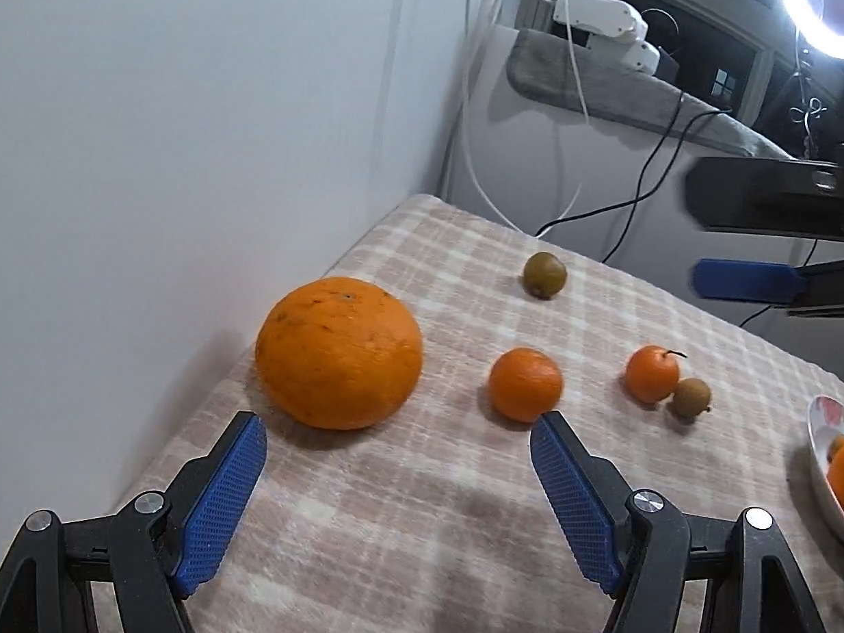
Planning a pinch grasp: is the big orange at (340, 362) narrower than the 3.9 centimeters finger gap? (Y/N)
N
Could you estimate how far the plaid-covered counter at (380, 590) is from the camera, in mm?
Approximately 124 millimeters
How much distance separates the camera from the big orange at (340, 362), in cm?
Approximately 15 centimeters
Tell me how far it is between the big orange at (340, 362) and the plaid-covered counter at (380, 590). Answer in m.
Approximately 0.09 meters
